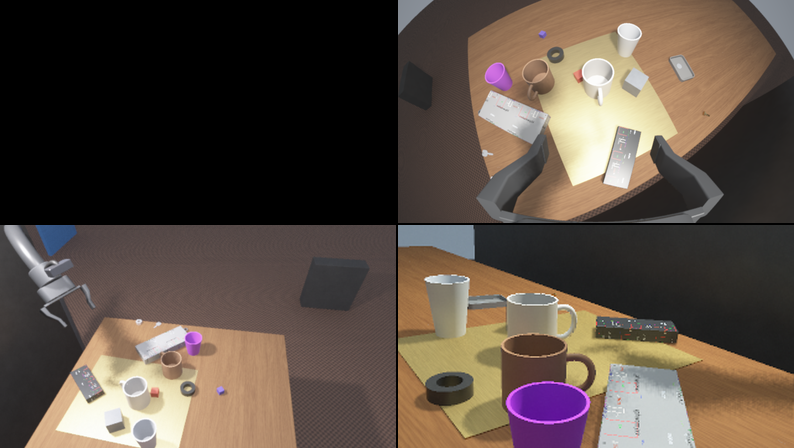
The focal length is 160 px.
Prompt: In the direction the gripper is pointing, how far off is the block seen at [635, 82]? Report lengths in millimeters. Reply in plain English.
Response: 306 mm ahead.

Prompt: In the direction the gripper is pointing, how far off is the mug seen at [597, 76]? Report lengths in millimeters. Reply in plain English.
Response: 373 mm ahead.

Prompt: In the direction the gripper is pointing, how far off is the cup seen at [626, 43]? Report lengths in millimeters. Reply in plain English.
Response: 368 mm ahead.

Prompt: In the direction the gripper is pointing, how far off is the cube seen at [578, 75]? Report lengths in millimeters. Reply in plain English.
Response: 349 mm ahead.

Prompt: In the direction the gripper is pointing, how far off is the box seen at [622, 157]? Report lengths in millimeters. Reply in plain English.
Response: 188 mm ahead.

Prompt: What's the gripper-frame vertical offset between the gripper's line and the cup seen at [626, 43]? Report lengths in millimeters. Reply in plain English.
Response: It's 75 mm up.

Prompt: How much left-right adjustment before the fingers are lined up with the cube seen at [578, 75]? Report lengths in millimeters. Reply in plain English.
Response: Probably 48 mm to the left.

